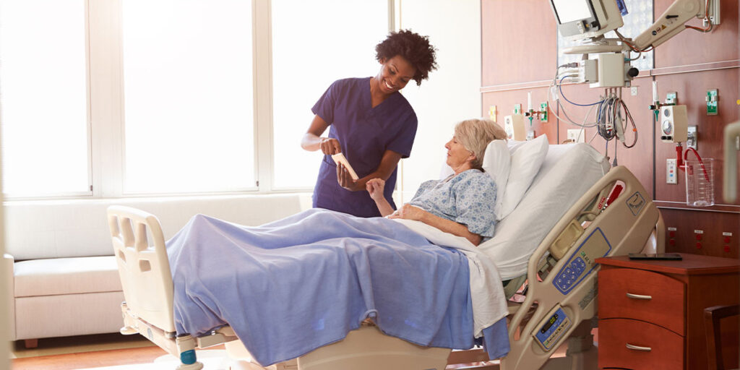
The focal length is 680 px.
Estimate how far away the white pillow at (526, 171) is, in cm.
261.5
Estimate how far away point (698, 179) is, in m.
2.729
